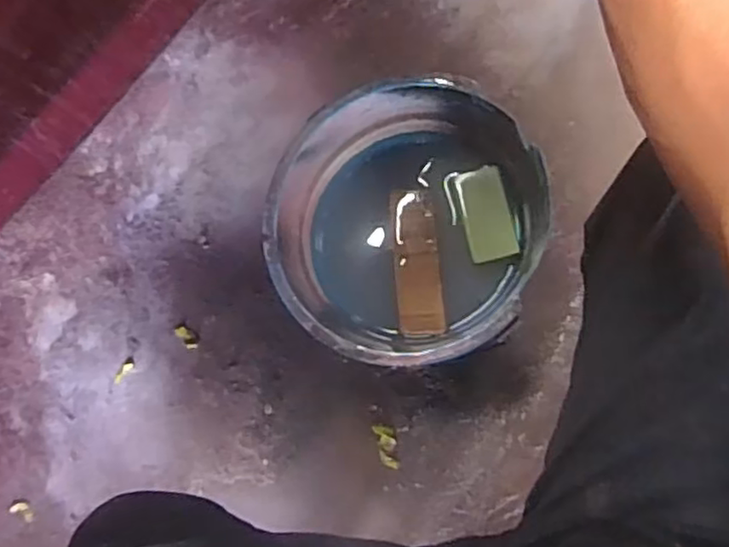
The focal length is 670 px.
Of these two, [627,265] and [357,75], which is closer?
[627,265]

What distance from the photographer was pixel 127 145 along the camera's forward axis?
91.8 cm

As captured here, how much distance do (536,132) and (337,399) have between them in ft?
1.361

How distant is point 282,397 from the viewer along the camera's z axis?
83.5 centimetres

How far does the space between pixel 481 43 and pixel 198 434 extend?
2.010 feet

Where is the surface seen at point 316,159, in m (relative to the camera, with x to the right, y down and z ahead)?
(-0.048, -0.113, 0.664)

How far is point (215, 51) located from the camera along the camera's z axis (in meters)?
0.914

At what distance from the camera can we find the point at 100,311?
34.87 inches

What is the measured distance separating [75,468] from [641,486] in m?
0.692

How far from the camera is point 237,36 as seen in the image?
912mm

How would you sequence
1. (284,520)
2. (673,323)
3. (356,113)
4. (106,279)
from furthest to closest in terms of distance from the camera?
(106,279) → (284,520) → (356,113) → (673,323)

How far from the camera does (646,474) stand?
17.74 inches

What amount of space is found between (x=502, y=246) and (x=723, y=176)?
0.387m

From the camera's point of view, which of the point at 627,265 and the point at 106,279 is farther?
the point at 106,279

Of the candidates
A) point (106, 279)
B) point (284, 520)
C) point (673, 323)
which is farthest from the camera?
point (106, 279)

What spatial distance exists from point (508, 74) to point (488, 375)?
37.9cm

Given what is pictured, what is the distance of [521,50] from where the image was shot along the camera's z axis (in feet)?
2.769

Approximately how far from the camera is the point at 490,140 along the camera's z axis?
69.0 cm

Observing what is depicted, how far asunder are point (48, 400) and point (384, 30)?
0.652 meters

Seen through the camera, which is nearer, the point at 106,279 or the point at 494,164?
the point at 494,164

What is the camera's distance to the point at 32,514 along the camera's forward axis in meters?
0.843

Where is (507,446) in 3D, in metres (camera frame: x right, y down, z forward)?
(0.165, 0.200, 0.774)

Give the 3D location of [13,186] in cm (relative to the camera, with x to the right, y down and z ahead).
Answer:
(-22.5, -5.6, 42.8)
